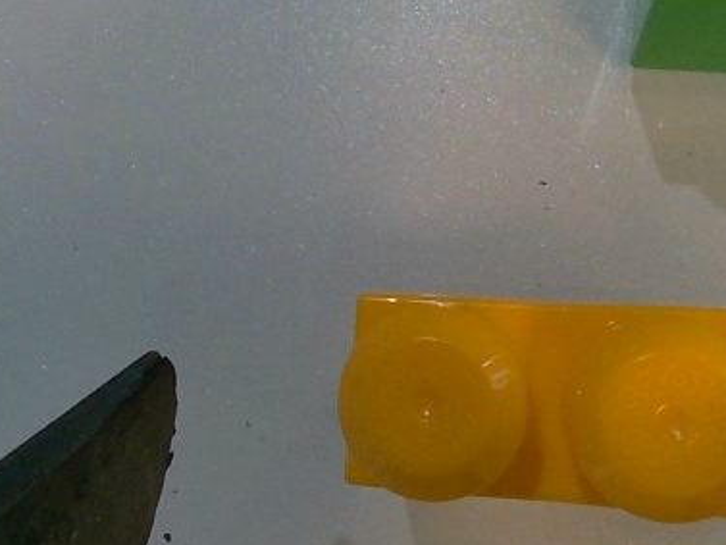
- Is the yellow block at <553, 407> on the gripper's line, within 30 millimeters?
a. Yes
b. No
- a
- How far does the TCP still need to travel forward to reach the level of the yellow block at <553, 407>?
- 7 millimeters
